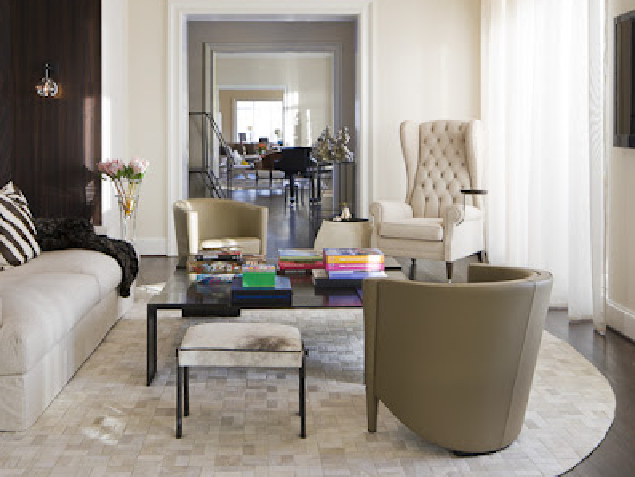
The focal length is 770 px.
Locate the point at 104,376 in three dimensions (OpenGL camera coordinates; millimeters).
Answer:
(-986, -639, -3570)

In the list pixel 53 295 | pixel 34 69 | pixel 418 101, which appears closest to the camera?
pixel 53 295

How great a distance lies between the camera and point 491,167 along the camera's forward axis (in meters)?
6.75

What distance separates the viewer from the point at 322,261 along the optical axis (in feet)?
13.3

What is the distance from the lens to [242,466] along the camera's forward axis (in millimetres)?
2616

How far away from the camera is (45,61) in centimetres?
583

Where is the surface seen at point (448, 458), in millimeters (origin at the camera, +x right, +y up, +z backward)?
(452, -758, -2714)

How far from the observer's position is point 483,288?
2.53 meters

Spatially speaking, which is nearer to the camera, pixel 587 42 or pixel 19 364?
pixel 19 364

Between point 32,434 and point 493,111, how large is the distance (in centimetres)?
501

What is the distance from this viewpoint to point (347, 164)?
9079 mm

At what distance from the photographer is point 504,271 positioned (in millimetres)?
2955

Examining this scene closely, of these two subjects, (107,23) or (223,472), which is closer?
(223,472)

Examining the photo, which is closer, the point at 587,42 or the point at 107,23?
the point at 587,42

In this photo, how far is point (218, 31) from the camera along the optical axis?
33.2ft

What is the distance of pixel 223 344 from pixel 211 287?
85 centimetres

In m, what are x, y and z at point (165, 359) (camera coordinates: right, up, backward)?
(-0.76, -0.60, -3.84)

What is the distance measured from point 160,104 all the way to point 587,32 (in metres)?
3.93

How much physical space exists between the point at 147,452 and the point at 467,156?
14.1 ft

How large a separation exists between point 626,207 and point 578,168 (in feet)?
1.59

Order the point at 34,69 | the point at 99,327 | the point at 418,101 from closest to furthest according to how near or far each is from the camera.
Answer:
the point at 99,327
the point at 34,69
the point at 418,101

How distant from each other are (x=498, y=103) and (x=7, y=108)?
13.2 feet

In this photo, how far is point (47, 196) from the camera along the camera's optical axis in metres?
5.96
